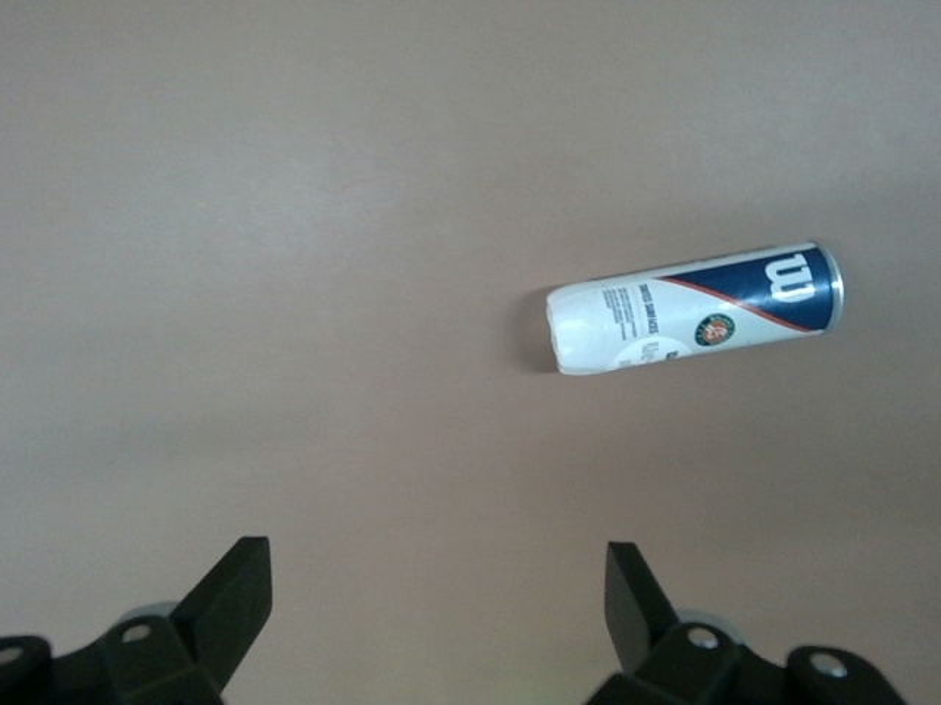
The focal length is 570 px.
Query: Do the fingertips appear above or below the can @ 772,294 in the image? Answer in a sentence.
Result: In the image, the fingertips are below the can @ 772,294.
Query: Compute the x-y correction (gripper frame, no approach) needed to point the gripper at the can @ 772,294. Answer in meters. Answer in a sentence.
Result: The in-plane displacement from the gripper axis to the can @ 772,294 amounts to 0.231 meters to the right and 0.087 meters up.
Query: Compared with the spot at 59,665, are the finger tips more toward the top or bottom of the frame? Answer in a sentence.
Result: The finger tips are closer to the top edge than the spot at 59,665.
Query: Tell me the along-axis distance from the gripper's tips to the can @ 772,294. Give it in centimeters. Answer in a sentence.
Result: Only counting the approach direction, the can @ 772,294 is forward of the fingertip plane by 26.6 centimeters.
